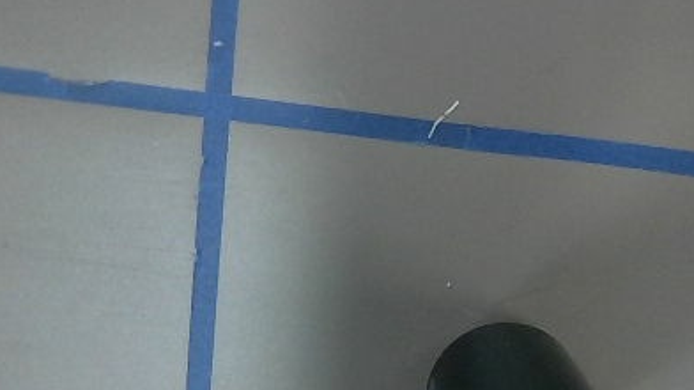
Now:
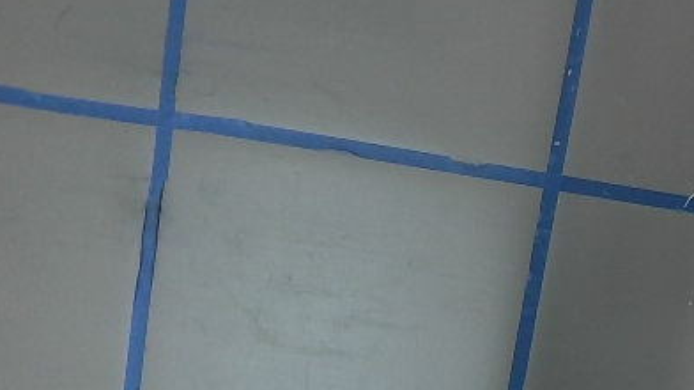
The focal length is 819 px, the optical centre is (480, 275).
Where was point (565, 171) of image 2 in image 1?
[236, 88]
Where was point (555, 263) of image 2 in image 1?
[235, 233]
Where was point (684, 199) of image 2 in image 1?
[427, 125]
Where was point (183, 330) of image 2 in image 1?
out of view
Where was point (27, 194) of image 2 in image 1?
out of view
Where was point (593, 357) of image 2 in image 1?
[309, 371]
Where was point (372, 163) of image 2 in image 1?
out of view
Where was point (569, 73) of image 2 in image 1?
out of view
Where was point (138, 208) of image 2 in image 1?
out of view
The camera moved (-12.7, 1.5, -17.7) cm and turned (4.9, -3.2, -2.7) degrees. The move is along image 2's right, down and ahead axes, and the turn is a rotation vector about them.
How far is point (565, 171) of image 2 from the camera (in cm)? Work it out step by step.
Match in image 1: (236, 88)
Lens distortion: small
With the camera's turn undone = (236, 88) rotated by (-4.9, 3.2, 2.7) degrees = (296, 153)
Disparity in x = 296 − 565 = -269 px
Pixels from centre = 296 − 480 = -184 px
Depth = (focal length × move right − pixels from centre × move ahead) / disparity = (819 × (-12.7) − (-184) × (-17.7)) / (-269) = (-10401.3 − 3256.8) / (-269) = -13658.1 / (-269) = 50.8 cm
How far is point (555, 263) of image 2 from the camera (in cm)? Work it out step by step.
Match in image 1: (235, 233)
Lens distortion: small
With the camera's turn undone = (235, 233) rotated by (-4.9, 3.2, 2.7) degrees = (285, 293)
Disparity in x = 285 − 555 = -270 px
Pixels from centre = 285 − 480 = -195 px
Depth = (focal length × move right − pixels from centre × move ahead) / disparity = (819 × (-12.7) − (-195) × (-17.7)) / (-270) = (-10401.3 − 3451.5) / (-270) = -13852.8 / (-270) = 51.3 cm
